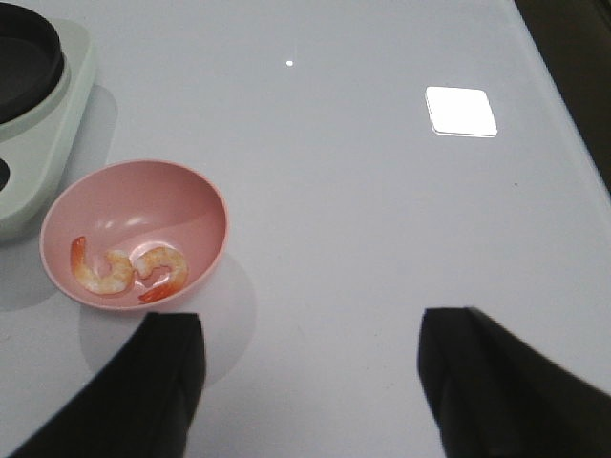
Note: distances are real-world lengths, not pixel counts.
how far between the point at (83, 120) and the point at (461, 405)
487 mm
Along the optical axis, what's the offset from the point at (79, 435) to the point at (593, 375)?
311 mm
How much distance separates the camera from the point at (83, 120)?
482 mm
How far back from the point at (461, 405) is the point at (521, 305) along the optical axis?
326 mm
